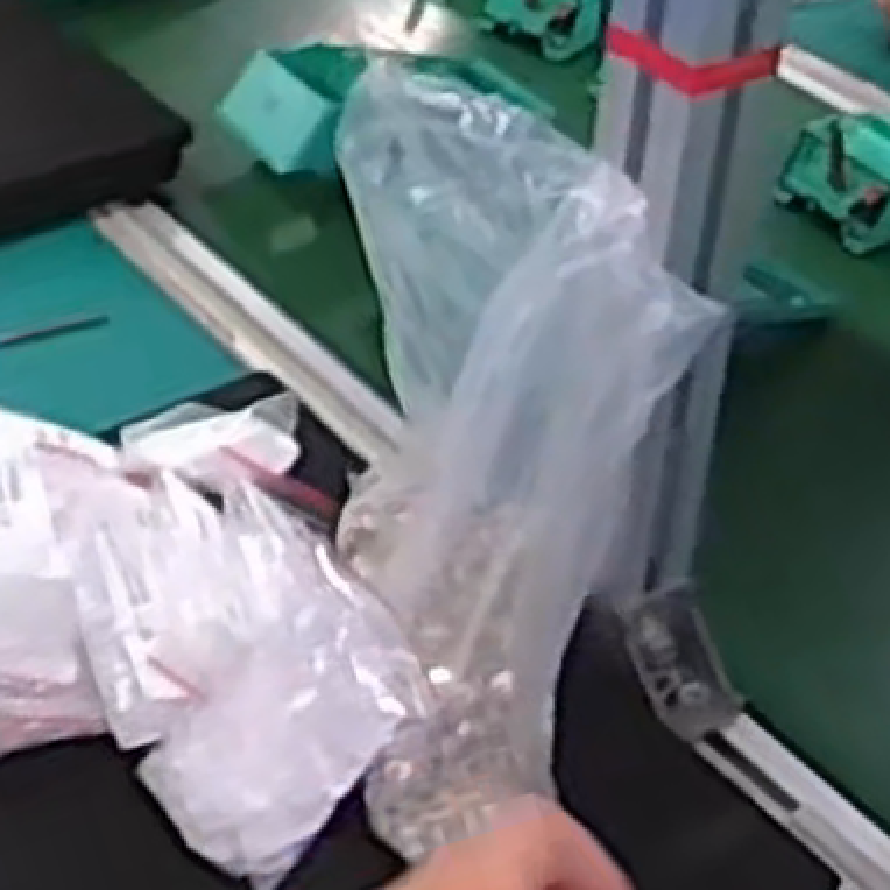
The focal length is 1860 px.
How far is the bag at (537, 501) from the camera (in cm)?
61.6
